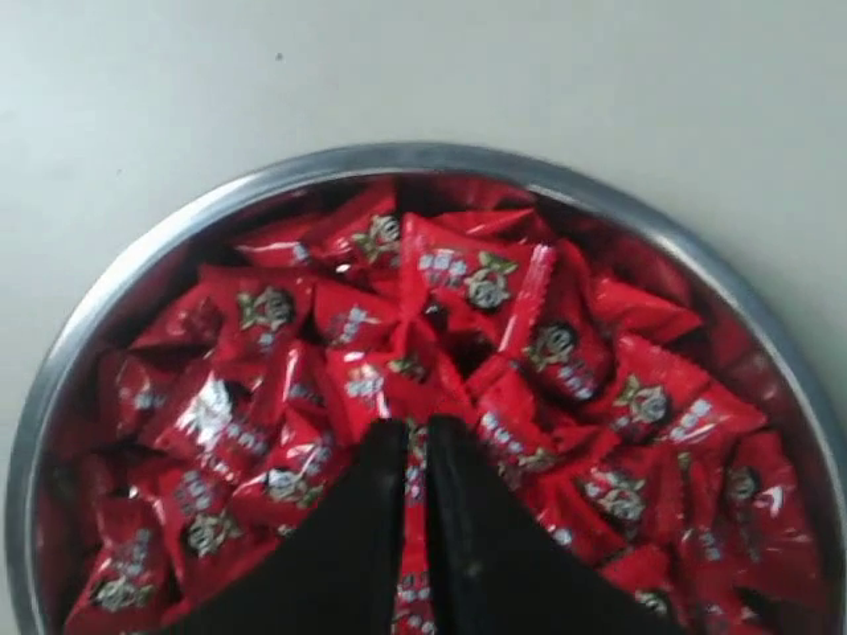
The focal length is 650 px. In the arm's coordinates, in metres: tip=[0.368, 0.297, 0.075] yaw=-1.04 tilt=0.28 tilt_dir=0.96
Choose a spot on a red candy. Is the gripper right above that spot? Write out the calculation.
Red candy: pixel (125, 598)
Going straight down, the gripper lands at: (445, 376)
Gap right in the image: about -0.092 m
Gap up in the image: about -0.069 m
Image right, in the arm's axes = (cos(yaw), sin(yaw)) = (cos(-1.04), sin(-1.04)) = (0.506, -0.862)
Image up, in the arm's axes = (-sin(yaw), cos(yaw)) = (0.862, 0.506)
Move = gap right * image right + gap up * image up = -0.092 * (0.506, -0.862) + (-0.069) * (0.862, 0.506) = (-0.106, 0.044) m
New position = tip + move = (0.368, 0.297) + (-0.106, 0.044) = (0.262, 0.341) m
Distance to move = sqrt((-0.106)^2 + 0.044^2) = 0.115 m
Lined up (within 0.02 m)? 0.115 >= 0.02, so no
